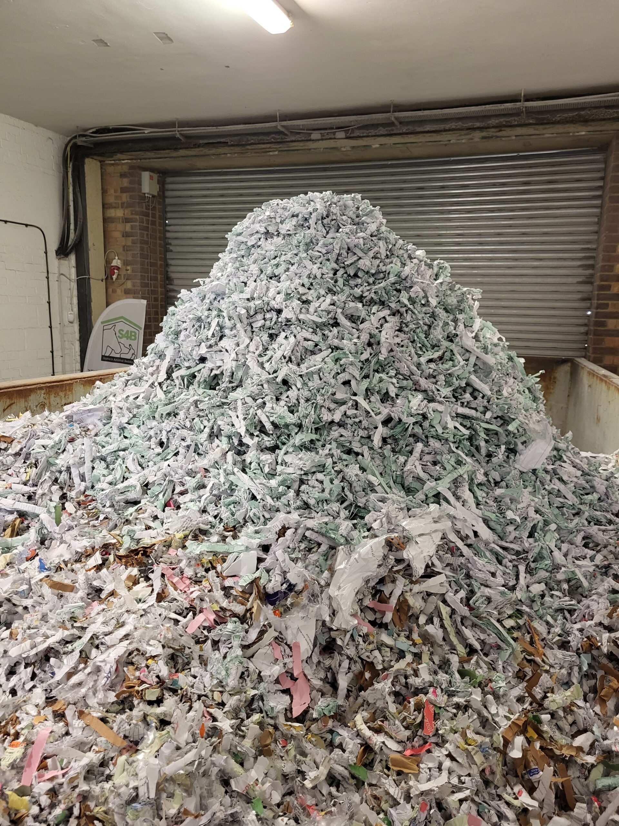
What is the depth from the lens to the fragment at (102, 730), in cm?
88.7
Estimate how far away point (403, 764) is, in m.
0.828
